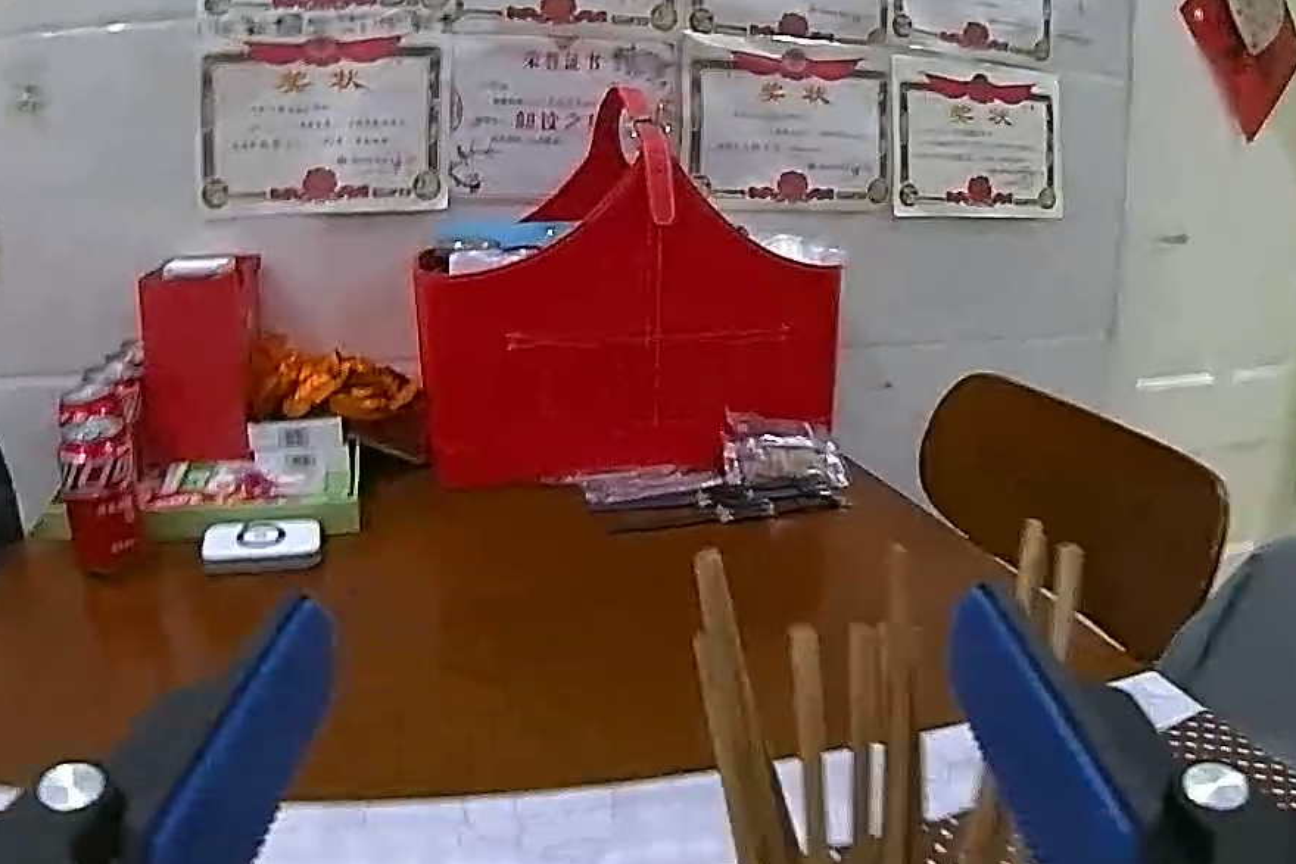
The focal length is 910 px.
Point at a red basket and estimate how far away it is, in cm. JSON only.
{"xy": [631, 333], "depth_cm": 84.0}
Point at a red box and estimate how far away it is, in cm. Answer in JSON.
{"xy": [196, 355], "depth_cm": 79.2}
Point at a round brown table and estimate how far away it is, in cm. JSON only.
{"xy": [483, 657], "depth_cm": 56.4}
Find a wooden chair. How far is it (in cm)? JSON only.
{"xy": [1087, 510], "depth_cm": 81.3}
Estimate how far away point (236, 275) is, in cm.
80.5
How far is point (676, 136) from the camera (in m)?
1.02
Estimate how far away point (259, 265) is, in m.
0.93
